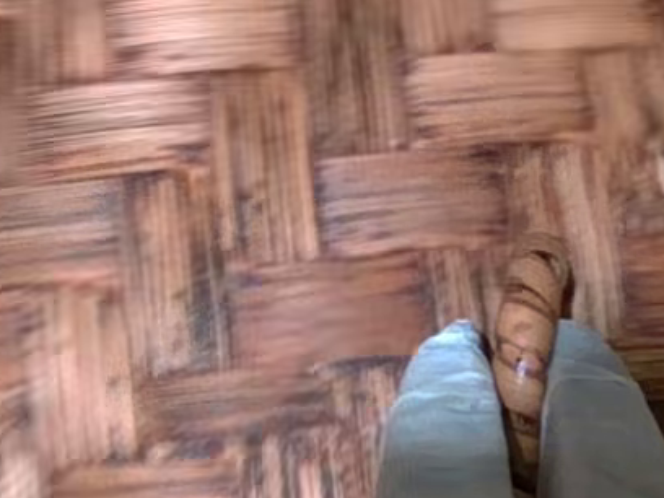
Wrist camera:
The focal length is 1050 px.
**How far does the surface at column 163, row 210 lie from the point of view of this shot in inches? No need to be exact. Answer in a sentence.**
The z-distance from the camera to the surface at column 163, row 210 is 6 in.

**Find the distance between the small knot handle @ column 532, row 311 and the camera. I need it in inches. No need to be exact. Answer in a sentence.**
As far as I can tell, the small knot handle @ column 532, row 311 is 5 in from the camera.

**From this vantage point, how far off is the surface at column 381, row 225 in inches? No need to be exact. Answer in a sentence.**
The surface at column 381, row 225 has a depth from the camera of 6 in.

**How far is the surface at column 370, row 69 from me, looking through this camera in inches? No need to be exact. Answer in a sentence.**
Measured from the camera, the surface at column 370, row 69 is 6 in away.

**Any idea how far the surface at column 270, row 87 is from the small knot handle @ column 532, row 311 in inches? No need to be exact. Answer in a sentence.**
The real-world distance between the surface at column 270, row 87 and the small knot handle @ column 532, row 311 is approximately 2 in.

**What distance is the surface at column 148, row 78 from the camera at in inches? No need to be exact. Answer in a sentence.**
Looking through the camera, the surface at column 148, row 78 is about 6 in away.

